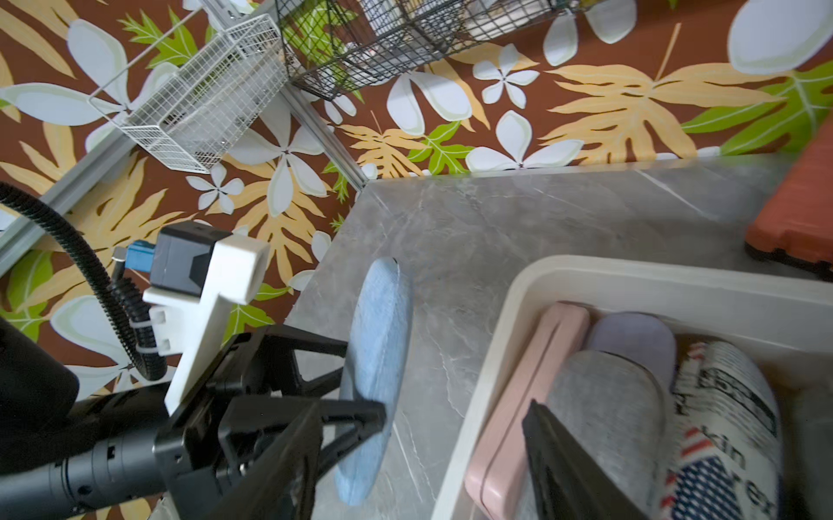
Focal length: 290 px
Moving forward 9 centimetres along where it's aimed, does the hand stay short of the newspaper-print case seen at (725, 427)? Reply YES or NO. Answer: NO
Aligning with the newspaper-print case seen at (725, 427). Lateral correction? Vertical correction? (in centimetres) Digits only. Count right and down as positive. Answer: (17.8, 6.8)
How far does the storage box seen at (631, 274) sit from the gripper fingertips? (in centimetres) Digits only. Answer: 19.8
